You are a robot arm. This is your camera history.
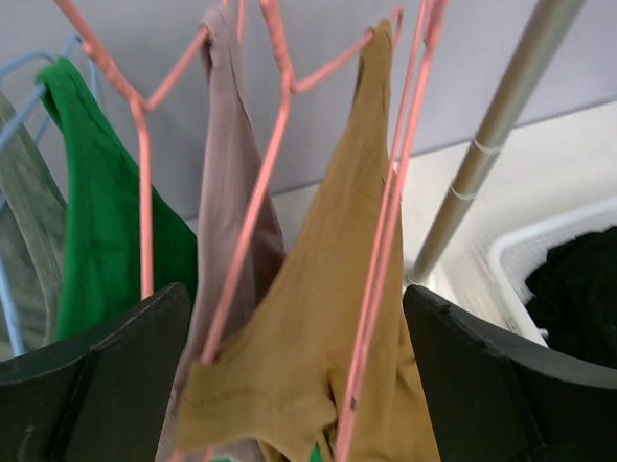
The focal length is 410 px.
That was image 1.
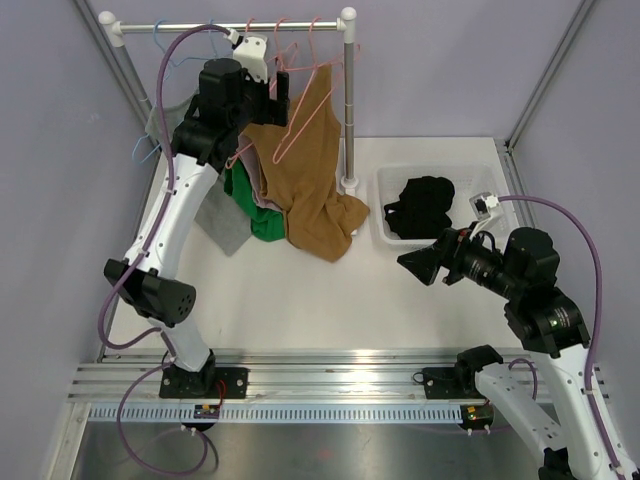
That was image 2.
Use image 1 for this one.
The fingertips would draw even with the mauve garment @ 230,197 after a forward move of 11 cm.
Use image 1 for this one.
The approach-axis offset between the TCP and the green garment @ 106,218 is 10 cm.
